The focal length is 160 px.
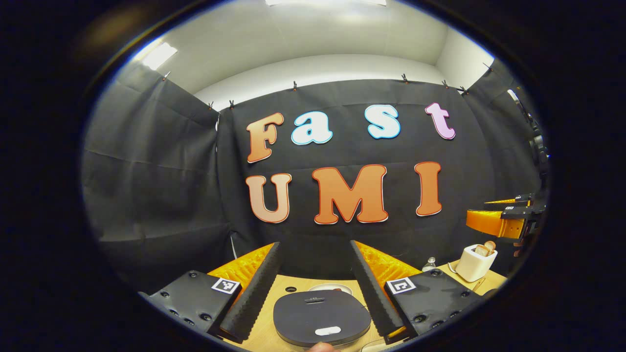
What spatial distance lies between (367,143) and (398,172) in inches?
8.67

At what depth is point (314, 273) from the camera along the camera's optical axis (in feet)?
2.41

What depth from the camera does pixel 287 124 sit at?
870mm

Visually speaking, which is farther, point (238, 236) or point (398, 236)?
point (238, 236)

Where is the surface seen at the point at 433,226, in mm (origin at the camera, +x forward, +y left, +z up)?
(552, -573, -253)

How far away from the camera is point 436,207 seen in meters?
0.56

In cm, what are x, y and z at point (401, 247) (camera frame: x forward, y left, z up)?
(59.8, -42.7, -37.0)

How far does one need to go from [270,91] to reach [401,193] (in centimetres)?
129.5

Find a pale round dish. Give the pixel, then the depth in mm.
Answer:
(328, 287), 587 mm

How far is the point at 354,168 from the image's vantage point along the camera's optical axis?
0.71 meters

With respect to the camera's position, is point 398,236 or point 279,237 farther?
point 279,237

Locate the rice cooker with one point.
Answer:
[320,318]

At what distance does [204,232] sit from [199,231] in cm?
4.1

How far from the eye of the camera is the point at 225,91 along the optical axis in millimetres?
1235

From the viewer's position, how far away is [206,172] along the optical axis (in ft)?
2.83

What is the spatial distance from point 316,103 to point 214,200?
96.4cm

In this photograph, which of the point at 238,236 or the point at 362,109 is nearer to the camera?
the point at 362,109

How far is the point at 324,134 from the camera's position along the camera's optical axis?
2.559 ft

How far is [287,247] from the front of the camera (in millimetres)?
797

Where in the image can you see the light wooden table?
(288, 284)
